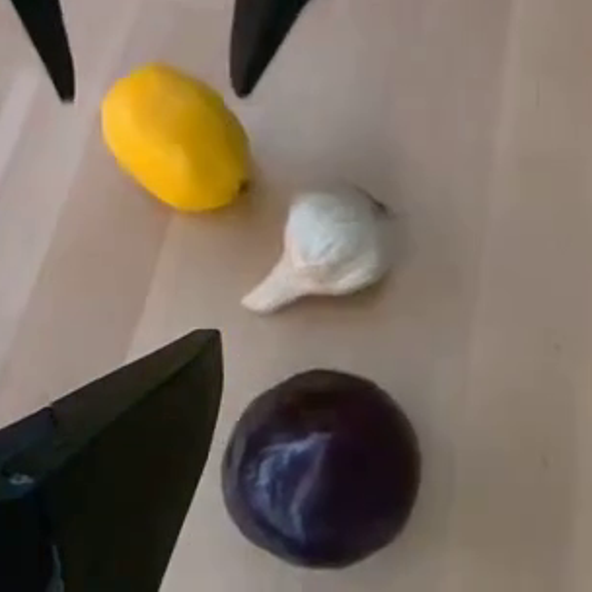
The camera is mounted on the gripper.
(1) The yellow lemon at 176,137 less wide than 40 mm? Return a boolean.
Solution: false
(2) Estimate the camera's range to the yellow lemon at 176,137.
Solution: around 9.7 in
